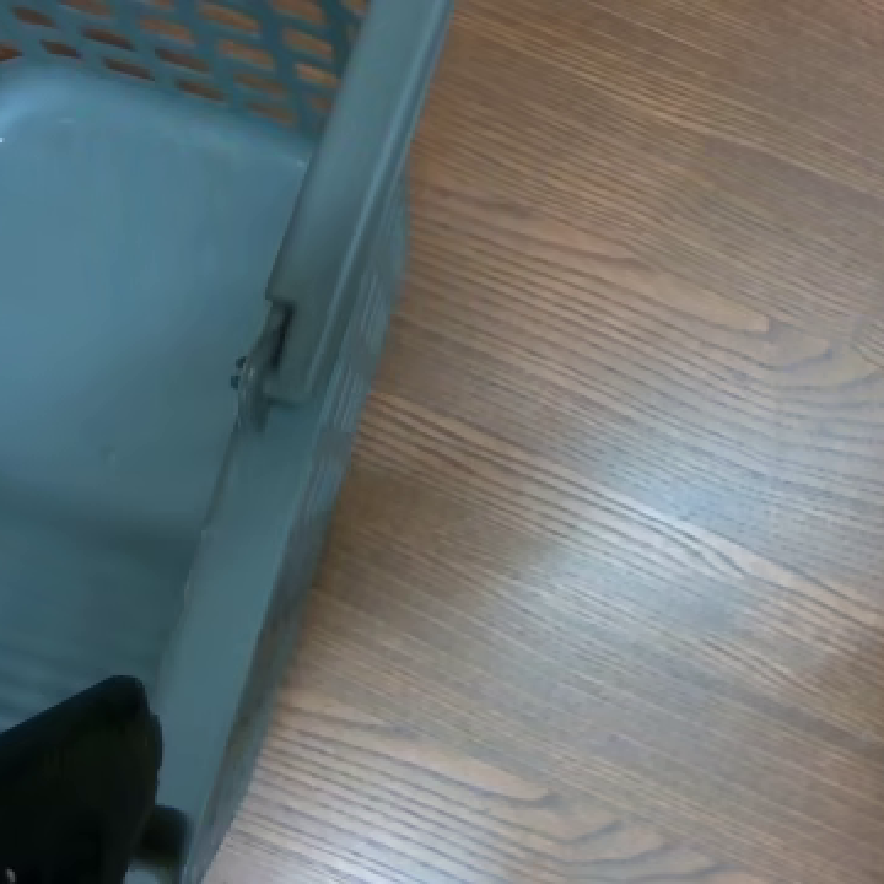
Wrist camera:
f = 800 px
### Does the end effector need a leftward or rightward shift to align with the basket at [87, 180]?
Left, judging by the image.

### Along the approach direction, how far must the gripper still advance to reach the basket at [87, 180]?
354 mm in the pointing direction.

